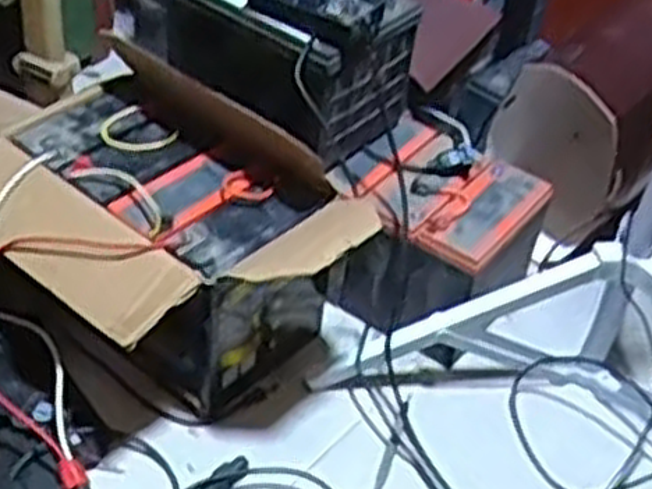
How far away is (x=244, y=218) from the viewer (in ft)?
3.37

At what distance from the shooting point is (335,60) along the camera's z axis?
3.398 ft

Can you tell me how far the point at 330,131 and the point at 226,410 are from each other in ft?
1.03

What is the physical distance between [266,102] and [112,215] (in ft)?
0.72

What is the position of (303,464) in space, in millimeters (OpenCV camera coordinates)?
(-24, 225, 1066)

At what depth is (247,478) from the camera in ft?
3.38

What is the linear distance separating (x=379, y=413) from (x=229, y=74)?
1.316 feet

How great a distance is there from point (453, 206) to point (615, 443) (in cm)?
31.2

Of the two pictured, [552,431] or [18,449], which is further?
[552,431]

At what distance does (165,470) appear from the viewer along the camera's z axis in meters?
1.03

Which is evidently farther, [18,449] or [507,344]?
[507,344]

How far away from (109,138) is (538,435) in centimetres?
55.7

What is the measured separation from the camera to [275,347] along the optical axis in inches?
43.88

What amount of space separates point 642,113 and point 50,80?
728mm

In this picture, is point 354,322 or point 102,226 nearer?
point 102,226

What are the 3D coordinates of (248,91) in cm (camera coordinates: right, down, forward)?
(-8.4, -16.7, 113.5)

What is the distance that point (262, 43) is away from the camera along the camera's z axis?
108.6 centimetres

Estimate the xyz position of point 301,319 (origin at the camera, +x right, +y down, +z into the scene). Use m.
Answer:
(-0.028, 0.086, 1.185)

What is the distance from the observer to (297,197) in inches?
41.77

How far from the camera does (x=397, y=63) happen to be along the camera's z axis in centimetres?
113.0

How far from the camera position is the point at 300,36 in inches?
41.19
